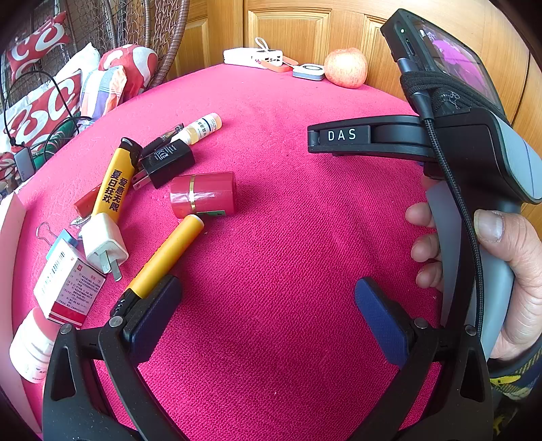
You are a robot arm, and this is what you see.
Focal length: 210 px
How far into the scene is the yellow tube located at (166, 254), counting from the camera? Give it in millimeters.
106 mm
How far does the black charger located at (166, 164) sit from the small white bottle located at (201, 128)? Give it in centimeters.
6.2 cm
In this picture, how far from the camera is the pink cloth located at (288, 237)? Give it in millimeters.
131 mm
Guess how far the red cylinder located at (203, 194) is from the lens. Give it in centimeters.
12.5 cm
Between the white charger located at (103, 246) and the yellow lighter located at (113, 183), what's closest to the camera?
The white charger
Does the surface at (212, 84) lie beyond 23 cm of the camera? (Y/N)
Y
